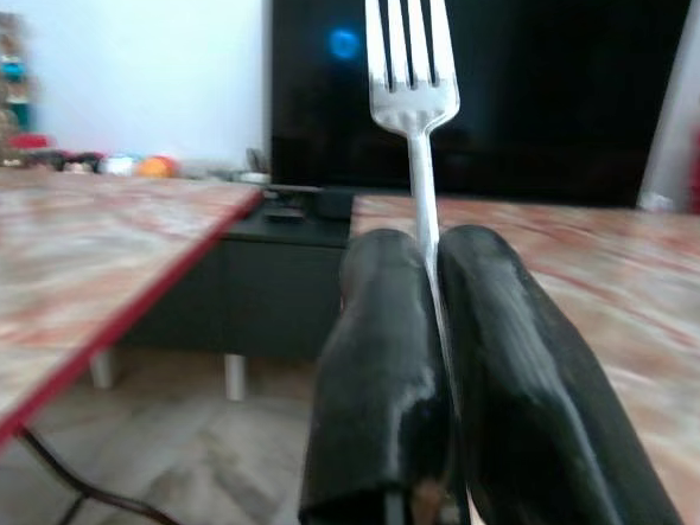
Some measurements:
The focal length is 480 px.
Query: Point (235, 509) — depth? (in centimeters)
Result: 106.8 centimeters
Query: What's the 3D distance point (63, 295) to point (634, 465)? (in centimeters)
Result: 45.9 centimeters
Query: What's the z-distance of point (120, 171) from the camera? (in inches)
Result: 54.3 inches
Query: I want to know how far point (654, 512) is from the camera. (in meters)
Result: 0.060 meters
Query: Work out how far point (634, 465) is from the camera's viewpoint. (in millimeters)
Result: 63 millimeters
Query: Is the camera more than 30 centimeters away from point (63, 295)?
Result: Yep
